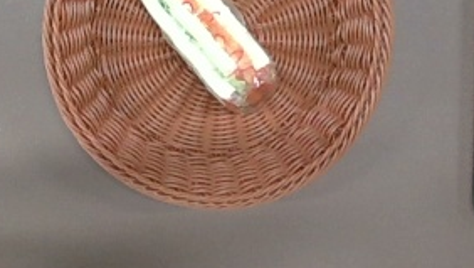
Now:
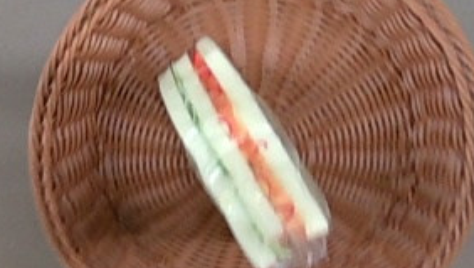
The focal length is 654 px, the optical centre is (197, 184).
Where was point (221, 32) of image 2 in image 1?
out of view
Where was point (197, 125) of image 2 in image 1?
[168, 11]
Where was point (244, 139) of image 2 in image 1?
[202, 12]
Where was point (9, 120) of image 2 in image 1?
[24, 39]
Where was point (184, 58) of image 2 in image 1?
out of view
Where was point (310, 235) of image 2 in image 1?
[257, 68]
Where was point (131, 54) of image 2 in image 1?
out of view
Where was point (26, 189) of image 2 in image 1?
[42, 95]
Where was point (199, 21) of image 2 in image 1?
out of view
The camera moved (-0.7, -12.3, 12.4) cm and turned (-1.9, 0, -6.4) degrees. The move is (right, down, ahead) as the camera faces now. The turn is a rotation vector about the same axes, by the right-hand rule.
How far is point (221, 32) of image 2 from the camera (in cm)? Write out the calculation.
In image 1: out of view, so can't triangulate
Depth by eye ~ 42.9 cm
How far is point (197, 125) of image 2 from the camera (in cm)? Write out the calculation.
In image 1: (168, 11)
Lens distortion: small
Corrected for the turn = (168, 11) rotated by (1.9, 0, 6.4) degrees = (189, -15)
Disparity in y = -15 - 125 = -140 px
Pixels from centre = -15 - 184 = -199 px
Depth = (focal length * move down - pixels from centre * move ahead) / disparity = (654 * (-12.3) - (-199) * 12.4) / (-140) = (-8044.2 - (-2467.6)) / (-140) = -5576.6 / (-140) = 39.8 cm
